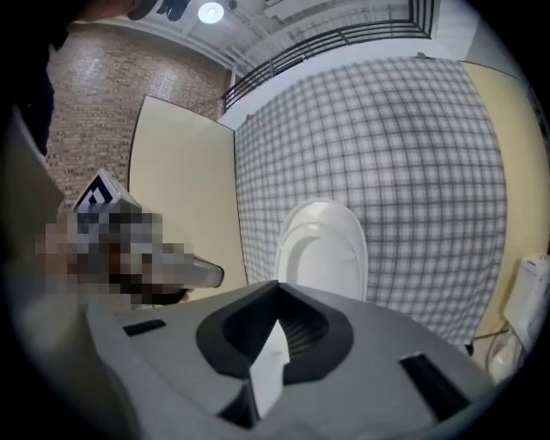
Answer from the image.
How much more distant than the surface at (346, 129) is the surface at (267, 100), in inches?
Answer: 11.7
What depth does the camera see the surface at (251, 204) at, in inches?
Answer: 42.2
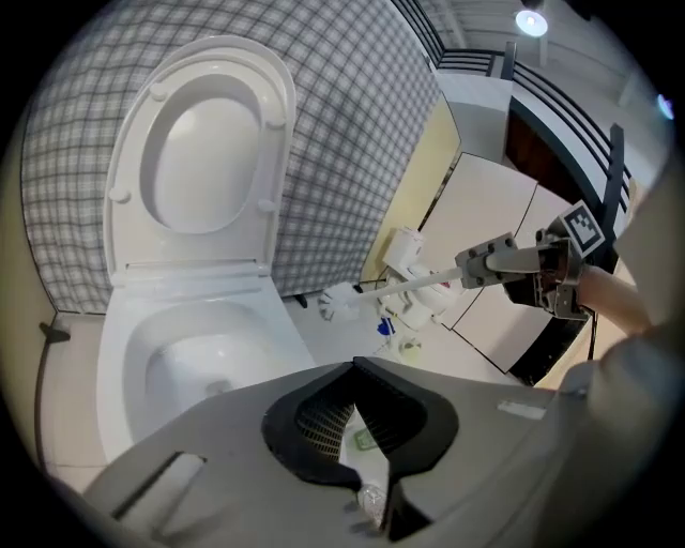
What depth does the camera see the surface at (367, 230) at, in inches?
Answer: 41.9
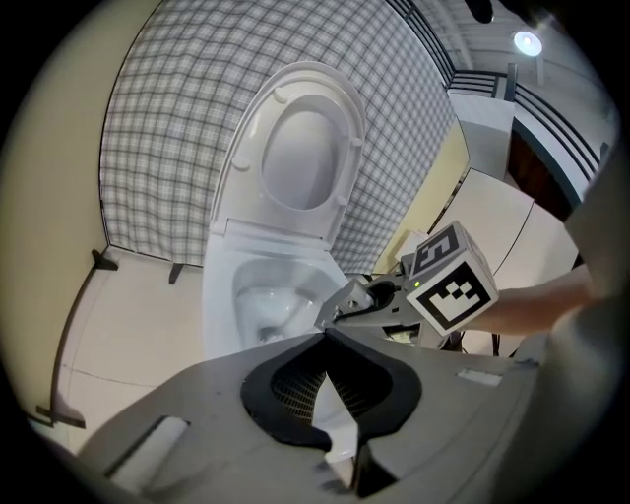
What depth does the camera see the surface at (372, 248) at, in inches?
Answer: 46.3
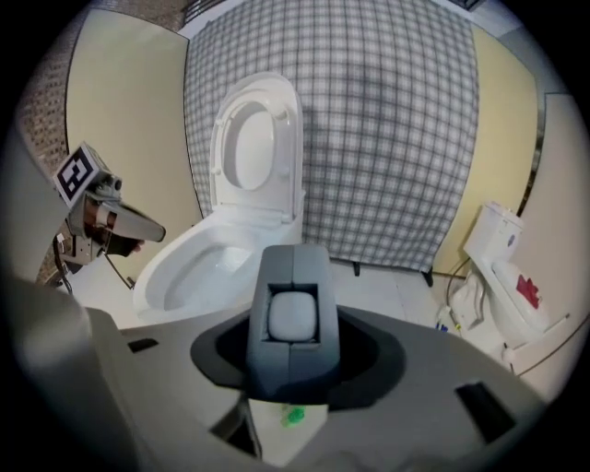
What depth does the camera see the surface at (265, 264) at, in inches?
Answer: 3.6
